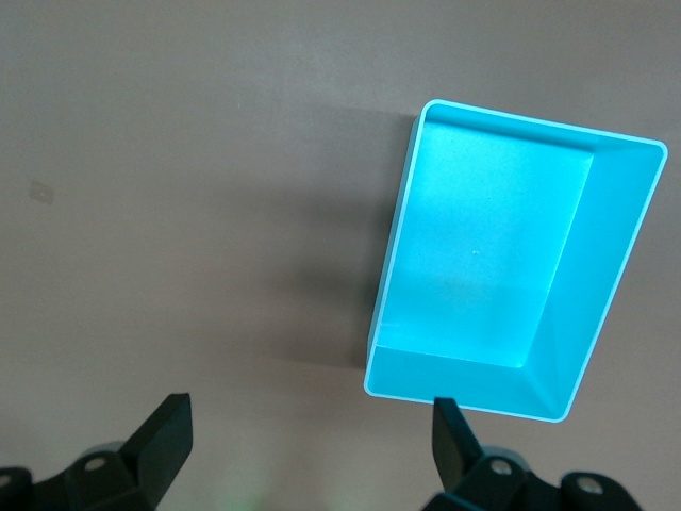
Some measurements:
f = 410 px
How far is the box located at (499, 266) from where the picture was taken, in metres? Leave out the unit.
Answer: 0.529
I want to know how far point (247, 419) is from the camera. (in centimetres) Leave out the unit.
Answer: 59.2
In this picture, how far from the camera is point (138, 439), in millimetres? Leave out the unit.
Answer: 118
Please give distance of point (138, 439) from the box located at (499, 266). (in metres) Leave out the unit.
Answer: 0.488
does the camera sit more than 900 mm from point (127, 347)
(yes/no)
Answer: no
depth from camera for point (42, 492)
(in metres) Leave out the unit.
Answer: 0.102
